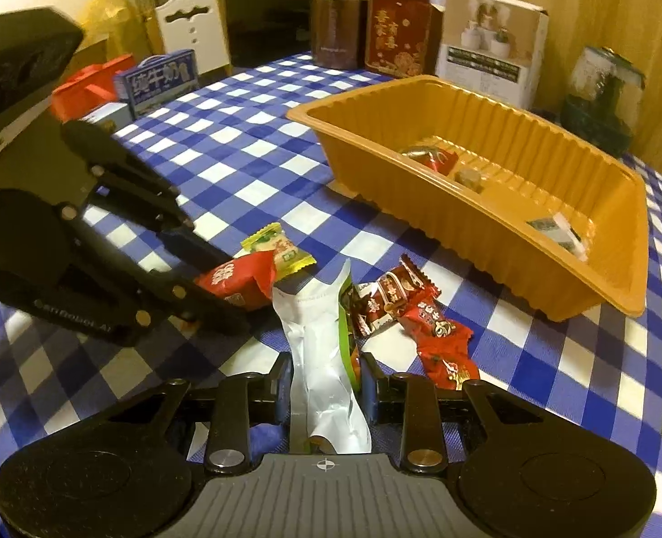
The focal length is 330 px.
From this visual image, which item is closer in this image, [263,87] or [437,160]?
[437,160]

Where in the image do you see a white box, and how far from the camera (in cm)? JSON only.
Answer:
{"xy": [491, 39], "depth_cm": 33.7}

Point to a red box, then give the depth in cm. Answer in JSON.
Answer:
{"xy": [398, 30], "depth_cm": 43.5}

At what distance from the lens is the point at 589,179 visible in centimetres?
24.7

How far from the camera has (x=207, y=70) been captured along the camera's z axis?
1257 mm

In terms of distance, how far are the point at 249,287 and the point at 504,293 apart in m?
0.160

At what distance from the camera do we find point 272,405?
8.7cm

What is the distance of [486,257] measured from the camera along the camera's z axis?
200 mm

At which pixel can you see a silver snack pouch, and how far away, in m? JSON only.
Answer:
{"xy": [322, 360], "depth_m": 0.134}

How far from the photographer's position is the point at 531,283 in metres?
0.180

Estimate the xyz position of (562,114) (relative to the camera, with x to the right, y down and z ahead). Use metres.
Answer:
(0.356, -0.240, 0.389)

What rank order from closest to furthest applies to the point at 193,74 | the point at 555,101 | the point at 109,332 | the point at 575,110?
1. the point at 109,332
2. the point at 575,110
3. the point at 555,101
4. the point at 193,74

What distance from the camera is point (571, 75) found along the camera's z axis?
1.141 feet

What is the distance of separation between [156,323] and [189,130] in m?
0.315

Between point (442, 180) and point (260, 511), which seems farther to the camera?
point (442, 180)

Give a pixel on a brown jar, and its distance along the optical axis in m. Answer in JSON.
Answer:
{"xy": [337, 17], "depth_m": 0.456}

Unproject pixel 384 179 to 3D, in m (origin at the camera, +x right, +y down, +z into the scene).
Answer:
(0.036, -0.061, 0.225)

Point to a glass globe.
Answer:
(603, 97)

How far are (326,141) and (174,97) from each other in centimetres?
79.4

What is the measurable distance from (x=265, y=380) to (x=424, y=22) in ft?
1.767

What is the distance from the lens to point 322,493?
4.7cm

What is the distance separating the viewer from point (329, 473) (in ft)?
0.173

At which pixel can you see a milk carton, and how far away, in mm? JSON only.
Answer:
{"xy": [158, 82], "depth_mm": 723}
